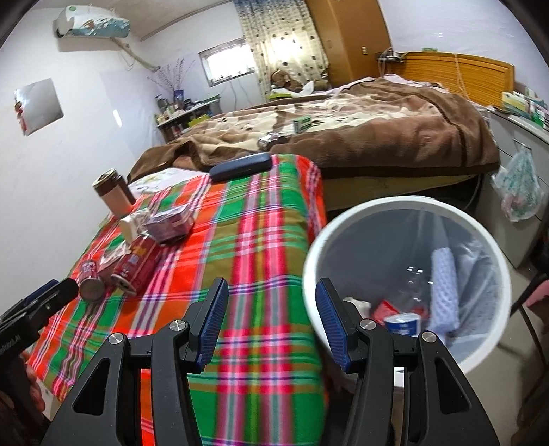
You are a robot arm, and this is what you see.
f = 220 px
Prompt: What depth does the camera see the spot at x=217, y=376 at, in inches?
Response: 5.8

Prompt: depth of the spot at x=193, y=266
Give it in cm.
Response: 26.8

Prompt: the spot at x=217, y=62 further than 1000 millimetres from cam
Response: yes

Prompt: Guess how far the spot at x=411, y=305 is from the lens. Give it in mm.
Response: 234

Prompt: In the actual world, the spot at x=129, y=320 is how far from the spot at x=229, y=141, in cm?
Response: 91.9

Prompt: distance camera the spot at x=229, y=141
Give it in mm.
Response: 976

